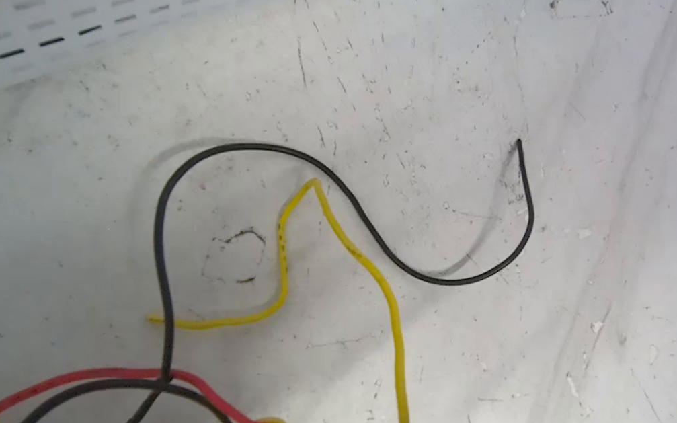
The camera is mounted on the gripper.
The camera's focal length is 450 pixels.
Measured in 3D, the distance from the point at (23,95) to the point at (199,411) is 121 mm.
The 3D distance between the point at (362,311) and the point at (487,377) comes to 66 mm.
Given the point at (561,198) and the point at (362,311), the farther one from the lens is the point at (561,198).
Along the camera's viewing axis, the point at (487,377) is 196 mm out.
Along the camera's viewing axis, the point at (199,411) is 172 mm out.
